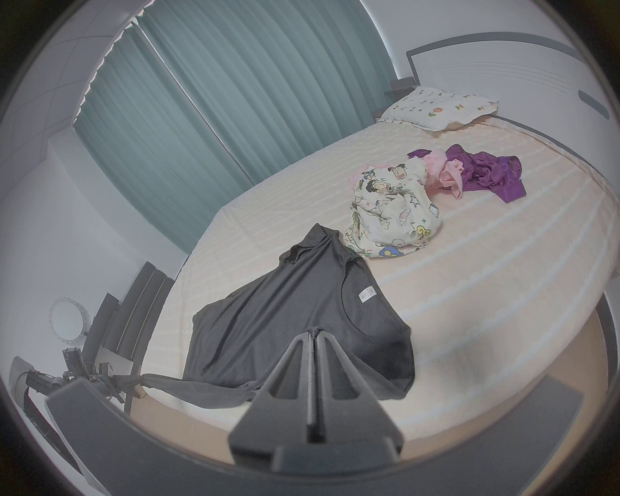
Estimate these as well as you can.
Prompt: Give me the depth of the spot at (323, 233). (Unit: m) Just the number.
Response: 0.443

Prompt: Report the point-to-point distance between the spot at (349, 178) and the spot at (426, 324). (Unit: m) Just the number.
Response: 0.539

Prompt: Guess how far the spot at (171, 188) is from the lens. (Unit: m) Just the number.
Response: 1.628

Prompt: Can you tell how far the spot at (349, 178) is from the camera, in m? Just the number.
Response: 0.595

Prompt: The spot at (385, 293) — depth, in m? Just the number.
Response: 0.284

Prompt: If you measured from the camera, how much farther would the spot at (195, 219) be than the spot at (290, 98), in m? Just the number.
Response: 0.868

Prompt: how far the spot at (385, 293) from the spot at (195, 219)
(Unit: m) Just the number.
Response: 2.456

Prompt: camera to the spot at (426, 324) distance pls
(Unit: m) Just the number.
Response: 0.215

